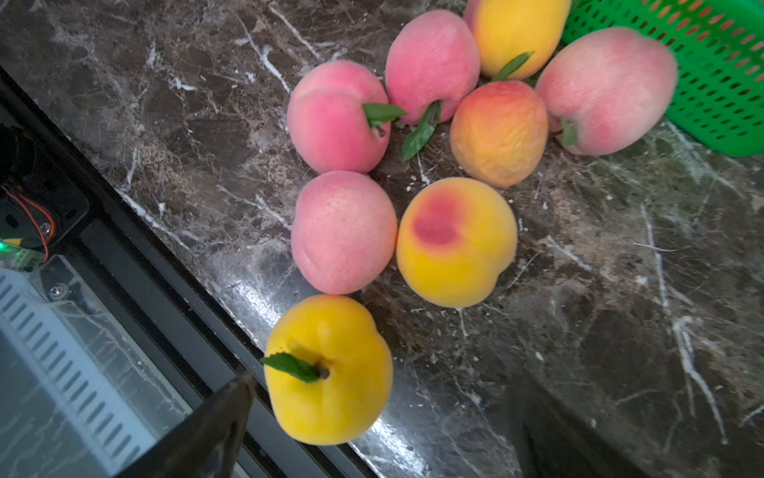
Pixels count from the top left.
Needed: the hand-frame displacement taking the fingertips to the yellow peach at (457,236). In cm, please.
4.3 cm right, 1.9 cm up and 7.6 cm forward
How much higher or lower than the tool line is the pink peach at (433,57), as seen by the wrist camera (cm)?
10.9 cm up
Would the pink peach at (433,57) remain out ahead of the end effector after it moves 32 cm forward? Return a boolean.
False
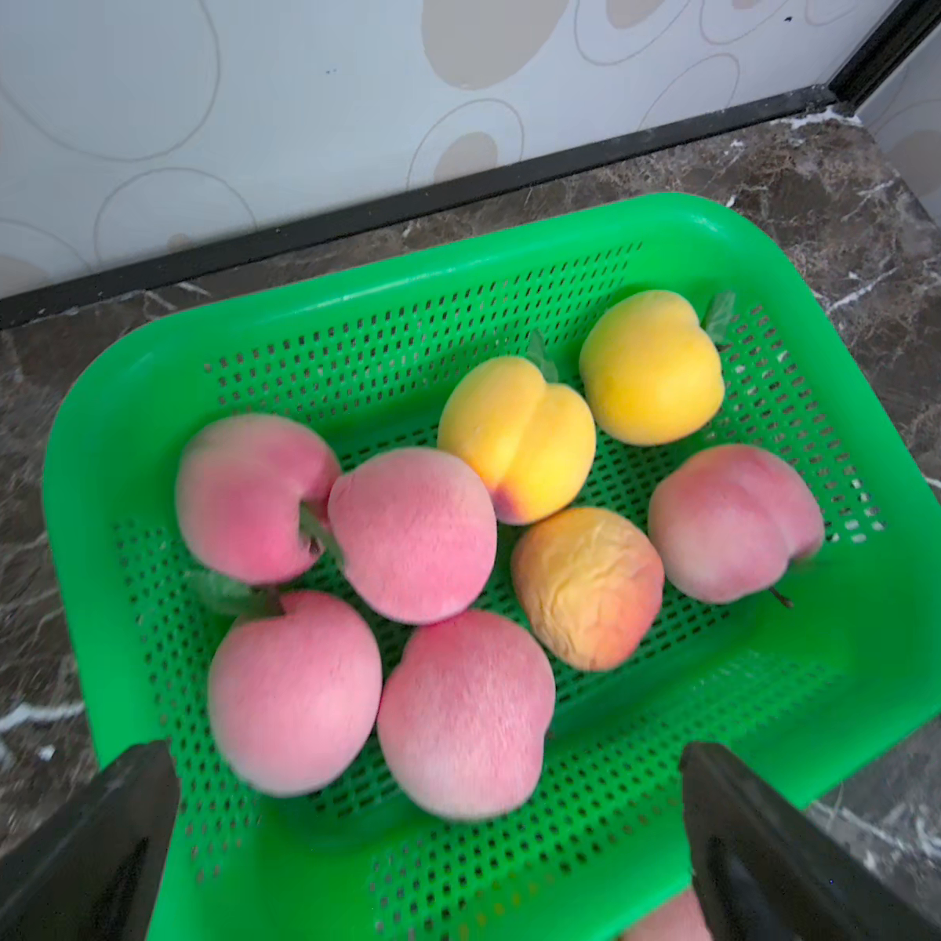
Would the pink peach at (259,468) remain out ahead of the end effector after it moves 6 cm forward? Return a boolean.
True
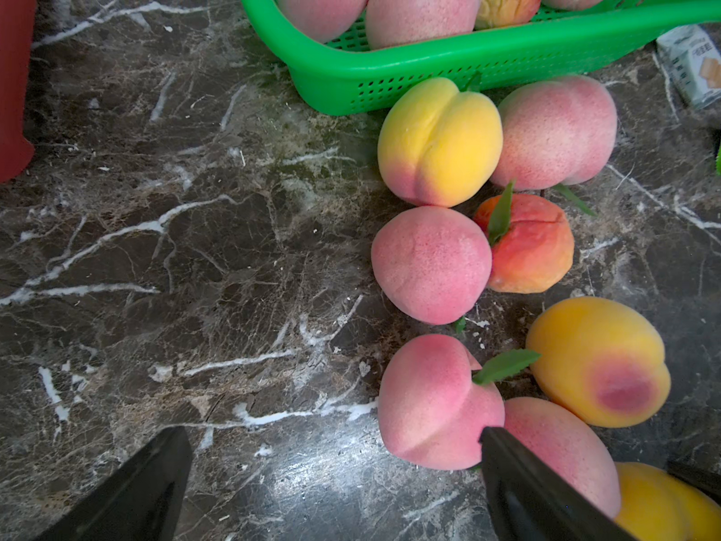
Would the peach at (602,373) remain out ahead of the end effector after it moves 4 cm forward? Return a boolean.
True
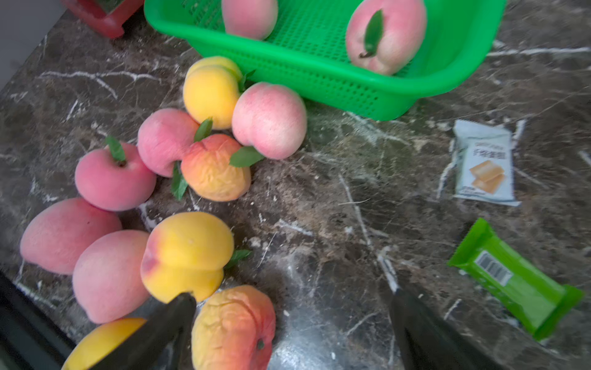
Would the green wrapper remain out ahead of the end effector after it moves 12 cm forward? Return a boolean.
False
